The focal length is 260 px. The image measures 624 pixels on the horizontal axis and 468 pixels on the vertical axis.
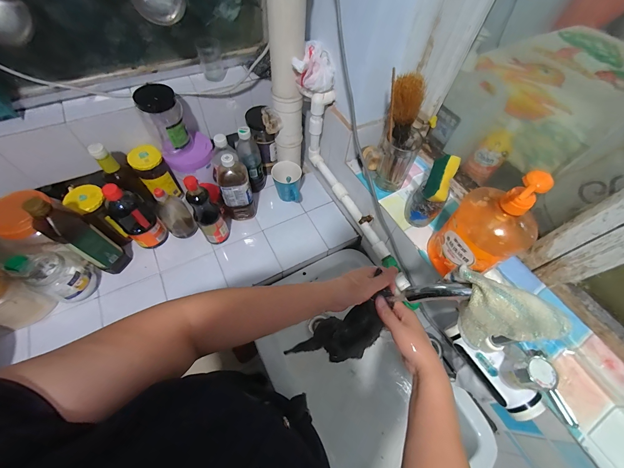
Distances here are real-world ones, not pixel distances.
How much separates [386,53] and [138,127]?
0.617 metres

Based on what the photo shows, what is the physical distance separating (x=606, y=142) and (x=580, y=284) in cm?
30.4

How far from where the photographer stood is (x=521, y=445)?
1.806 feet

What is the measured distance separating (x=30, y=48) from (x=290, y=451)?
859 mm

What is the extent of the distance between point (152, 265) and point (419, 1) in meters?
0.840

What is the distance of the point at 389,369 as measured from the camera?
2.633 feet

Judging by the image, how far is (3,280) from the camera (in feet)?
1.768

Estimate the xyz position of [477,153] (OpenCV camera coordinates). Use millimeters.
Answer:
(382, -185, 611)

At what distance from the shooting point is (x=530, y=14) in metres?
1.009

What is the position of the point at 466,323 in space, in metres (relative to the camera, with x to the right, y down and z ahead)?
(0.196, 0.114, 0.334)

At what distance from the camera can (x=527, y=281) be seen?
1.735 ft

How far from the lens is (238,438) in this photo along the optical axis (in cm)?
36.6

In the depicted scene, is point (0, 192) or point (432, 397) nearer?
point (432, 397)

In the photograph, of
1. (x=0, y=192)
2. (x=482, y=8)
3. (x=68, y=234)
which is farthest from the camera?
(x=0, y=192)

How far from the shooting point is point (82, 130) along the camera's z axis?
0.636m

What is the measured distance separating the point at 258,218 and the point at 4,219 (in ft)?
1.822

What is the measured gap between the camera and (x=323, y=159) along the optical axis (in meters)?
0.807

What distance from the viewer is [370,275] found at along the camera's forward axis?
1.360ft

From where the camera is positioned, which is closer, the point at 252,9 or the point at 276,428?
the point at 276,428

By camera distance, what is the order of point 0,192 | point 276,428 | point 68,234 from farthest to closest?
point 0,192, point 68,234, point 276,428

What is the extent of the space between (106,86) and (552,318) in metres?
0.968

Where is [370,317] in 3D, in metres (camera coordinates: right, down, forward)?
(0.094, 0.135, 0.428)

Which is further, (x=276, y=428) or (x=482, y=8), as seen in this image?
(x=482, y=8)
